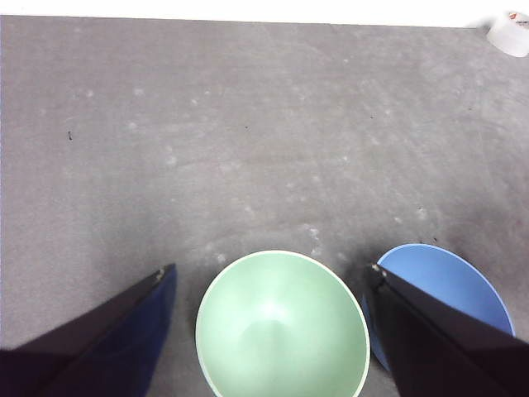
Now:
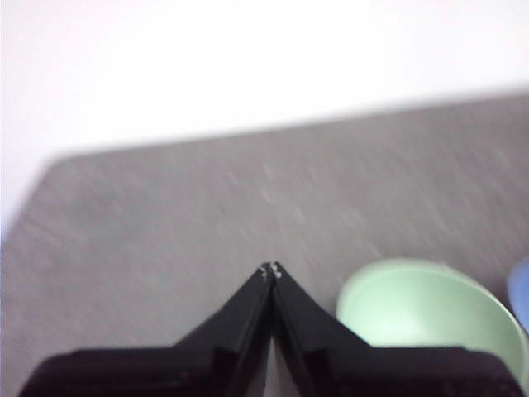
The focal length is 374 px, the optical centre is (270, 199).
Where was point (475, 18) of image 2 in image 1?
out of view
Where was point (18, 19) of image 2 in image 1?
out of view
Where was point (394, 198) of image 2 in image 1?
[278, 161]
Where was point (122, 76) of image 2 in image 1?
out of view
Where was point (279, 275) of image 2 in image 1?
on the gripper
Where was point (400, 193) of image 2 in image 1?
[284, 154]
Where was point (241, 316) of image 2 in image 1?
on the gripper
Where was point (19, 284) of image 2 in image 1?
out of view
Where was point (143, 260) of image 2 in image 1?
out of view
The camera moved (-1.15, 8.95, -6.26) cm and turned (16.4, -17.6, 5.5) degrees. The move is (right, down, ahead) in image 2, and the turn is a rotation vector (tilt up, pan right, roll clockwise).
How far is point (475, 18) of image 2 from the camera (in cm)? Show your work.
Match in image 1: out of view, so can't triangulate
Depth ≈ 80.7 cm
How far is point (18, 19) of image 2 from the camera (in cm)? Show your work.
Match in image 1: out of view, so can't triangulate
Depth ≈ 64.0 cm
